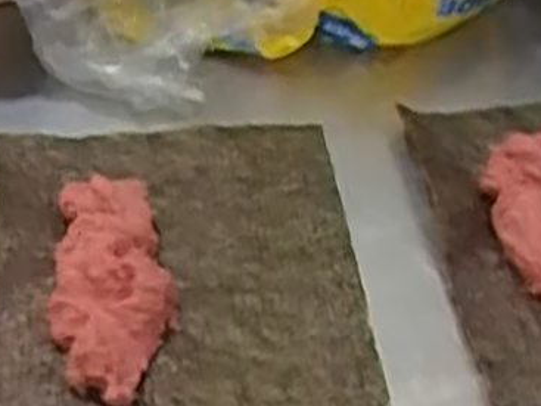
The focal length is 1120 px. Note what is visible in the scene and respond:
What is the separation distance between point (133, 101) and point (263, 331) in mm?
158

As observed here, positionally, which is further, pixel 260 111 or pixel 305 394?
pixel 260 111

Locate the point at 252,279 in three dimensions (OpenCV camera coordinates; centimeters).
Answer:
(-0.9, 3.8, 56.0)

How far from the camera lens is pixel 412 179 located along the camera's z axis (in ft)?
2.013

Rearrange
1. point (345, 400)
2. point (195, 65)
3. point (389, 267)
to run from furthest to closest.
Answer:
1. point (195, 65)
2. point (389, 267)
3. point (345, 400)

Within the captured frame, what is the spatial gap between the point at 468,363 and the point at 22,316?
0.699ft

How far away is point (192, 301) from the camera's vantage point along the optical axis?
0.542 m

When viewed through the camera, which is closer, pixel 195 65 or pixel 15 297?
pixel 15 297

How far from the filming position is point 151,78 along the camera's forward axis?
24.20 inches

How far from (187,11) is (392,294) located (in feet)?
0.646

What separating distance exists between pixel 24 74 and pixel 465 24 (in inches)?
10.74

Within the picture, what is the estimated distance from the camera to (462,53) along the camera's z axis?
2.293 feet

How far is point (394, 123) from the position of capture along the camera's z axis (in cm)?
65.6

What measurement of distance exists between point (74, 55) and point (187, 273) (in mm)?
162

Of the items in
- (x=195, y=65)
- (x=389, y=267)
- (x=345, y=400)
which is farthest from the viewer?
(x=195, y=65)

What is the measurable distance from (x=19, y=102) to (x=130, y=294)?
0.176m

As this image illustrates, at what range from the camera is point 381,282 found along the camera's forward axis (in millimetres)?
566

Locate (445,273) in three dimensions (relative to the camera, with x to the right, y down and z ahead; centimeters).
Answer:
(8.8, 3.5, 57.1)

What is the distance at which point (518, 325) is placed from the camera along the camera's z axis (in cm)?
55.5

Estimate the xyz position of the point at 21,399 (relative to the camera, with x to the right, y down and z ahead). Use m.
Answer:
(-0.111, 0.087, 0.506)

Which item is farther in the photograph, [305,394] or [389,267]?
[389,267]

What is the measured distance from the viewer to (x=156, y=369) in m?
0.508

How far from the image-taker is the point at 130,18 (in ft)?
2.072
